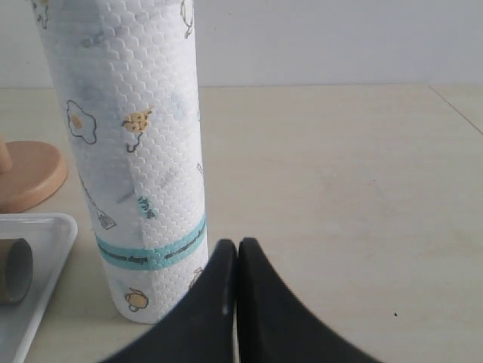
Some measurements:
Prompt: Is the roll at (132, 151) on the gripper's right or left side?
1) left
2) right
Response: 1)

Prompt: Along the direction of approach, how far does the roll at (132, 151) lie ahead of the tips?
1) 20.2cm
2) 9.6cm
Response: 2)

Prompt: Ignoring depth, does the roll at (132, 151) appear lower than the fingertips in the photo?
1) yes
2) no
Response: 2)

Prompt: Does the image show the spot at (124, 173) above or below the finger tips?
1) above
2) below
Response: 1)

